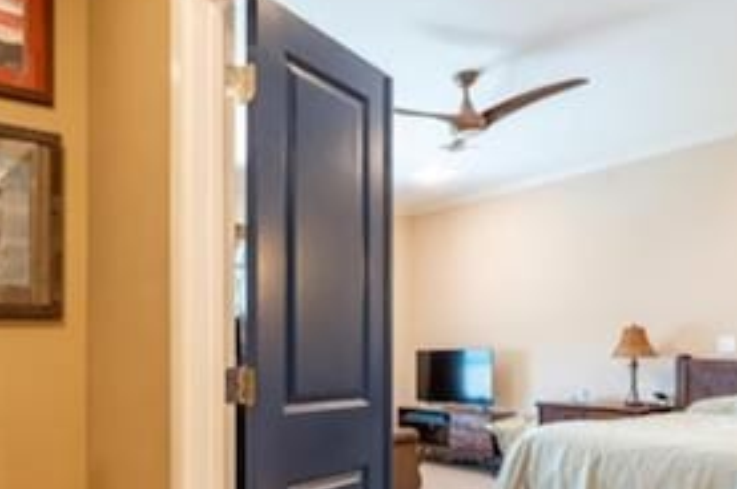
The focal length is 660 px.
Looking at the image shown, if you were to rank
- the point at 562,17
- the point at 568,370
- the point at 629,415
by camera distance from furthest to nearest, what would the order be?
the point at 568,370, the point at 629,415, the point at 562,17

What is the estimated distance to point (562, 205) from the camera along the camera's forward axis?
255 inches

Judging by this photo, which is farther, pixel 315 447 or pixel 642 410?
pixel 642 410

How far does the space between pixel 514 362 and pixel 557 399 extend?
24.2 inches

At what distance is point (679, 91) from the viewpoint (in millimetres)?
4829

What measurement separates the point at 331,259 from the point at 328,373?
0.31 meters

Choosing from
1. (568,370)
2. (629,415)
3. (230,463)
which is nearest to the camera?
(230,463)

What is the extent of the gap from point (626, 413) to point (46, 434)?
445 centimetres

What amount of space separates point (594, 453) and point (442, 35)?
7.64ft

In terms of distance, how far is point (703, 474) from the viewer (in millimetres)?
3019

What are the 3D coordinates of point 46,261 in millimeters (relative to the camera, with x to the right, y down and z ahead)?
(-985, 54, 1889)

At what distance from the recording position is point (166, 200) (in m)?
1.55

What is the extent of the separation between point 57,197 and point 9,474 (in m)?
0.85

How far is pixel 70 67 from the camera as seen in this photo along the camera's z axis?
2.06m

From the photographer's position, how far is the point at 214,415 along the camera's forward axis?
140cm

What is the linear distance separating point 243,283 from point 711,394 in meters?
4.78

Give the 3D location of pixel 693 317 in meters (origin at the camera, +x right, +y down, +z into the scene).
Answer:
(2.45, 0.63, 5.51)

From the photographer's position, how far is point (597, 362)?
600 centimetres

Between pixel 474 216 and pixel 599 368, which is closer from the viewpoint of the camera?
pixel 599 368

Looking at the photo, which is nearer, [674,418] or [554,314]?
[674,418]

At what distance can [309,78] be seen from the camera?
1822 millimetres

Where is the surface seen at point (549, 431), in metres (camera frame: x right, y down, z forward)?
(0.98, 1.07, 3.72)

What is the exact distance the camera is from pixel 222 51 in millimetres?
1552
